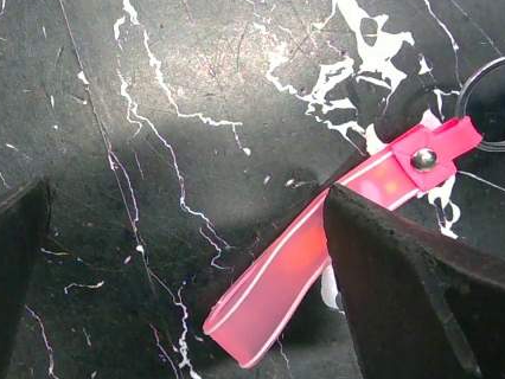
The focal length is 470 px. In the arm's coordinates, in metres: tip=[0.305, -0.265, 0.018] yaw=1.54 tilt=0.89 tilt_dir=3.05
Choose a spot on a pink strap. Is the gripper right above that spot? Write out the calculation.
Pink strap: at (250, 315)
Spot straight below the gripper: (181, 193)
Offset right in the image ≈ 0.020 m
Offset up in the image ≈ -0.035 m
Image right, in the arm's axes = (cos(yaw), sin(yaw)) = (cos(1.54), sin(1.54)) = (0.031, 1.000)
Image up, in the arm's axes = (-sin(yaw), cos(yaw)) = (-1.000, 0.031)
Move = offset right * image right + offset up * image up = 0.020 * (0.031, 1.000) + (-0.035) * (-1.000, 0.031) = (0.036, 0.019) m
New position = tip + move = (0.305, -0.265) + (0.036, 0.019) = (0.341, -0.246) m
Distance to move = sqrt(0.036^2 + 0.019^2) = 0.041 m
Lined up (within 0.02 m)? 0.041 >= 0.02, so no
